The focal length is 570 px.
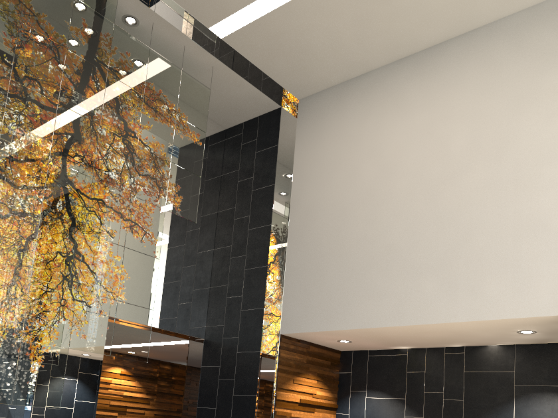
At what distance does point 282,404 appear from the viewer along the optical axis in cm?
661

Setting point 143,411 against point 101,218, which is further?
point 143,411

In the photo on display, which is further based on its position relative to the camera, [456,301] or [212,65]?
[212,65]

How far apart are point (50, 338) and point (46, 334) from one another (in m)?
0.05

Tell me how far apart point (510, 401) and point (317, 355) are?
243cm

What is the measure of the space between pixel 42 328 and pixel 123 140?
2.16 m

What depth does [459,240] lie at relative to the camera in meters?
5.77

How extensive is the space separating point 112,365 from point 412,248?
614cm

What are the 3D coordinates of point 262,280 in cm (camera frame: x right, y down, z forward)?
(-22, 91, 736)

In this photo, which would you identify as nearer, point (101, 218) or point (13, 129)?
point (13, 129)

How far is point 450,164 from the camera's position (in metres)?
6.17

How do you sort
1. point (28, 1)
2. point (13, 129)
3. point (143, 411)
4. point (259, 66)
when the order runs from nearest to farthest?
point (13, 129) → point (28, 1) → point (259, 66) → point (143, 411)

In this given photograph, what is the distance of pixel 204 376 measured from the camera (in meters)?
7.45

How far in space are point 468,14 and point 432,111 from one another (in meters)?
0.95

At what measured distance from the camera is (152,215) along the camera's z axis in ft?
20.7

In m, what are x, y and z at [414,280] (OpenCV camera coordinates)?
(1.40, 0.73, 5.93)

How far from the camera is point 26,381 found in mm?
4822

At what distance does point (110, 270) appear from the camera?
5747mm

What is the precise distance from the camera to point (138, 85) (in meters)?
6.56

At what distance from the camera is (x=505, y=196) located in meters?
5.64

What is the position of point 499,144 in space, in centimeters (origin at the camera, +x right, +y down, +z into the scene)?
(215, -60, 589)

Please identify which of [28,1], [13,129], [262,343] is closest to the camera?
[13,129]

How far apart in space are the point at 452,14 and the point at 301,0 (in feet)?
5.08
